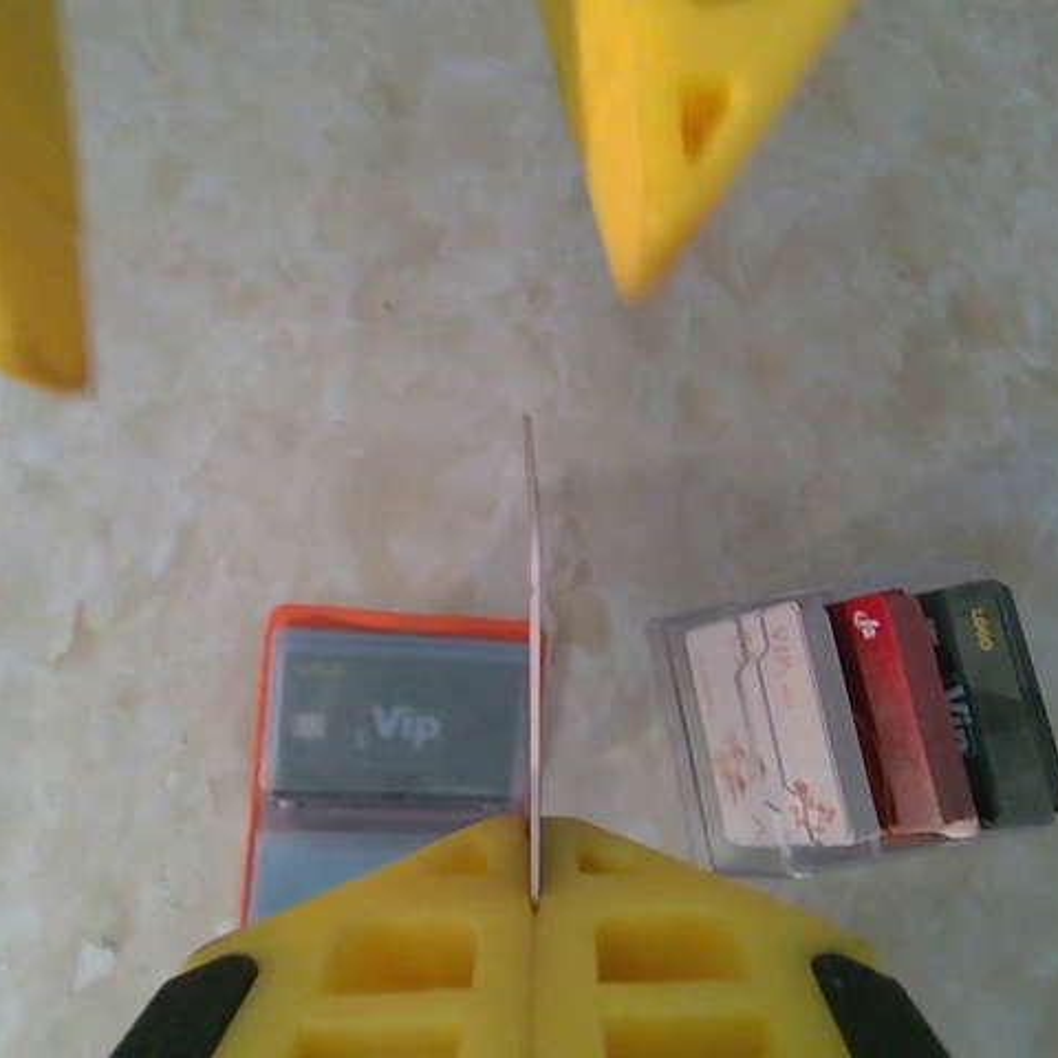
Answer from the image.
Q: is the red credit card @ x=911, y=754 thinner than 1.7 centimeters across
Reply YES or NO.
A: NO.
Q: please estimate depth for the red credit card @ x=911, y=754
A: 0.313 meters.
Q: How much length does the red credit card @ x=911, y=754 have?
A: 0.086 meters.
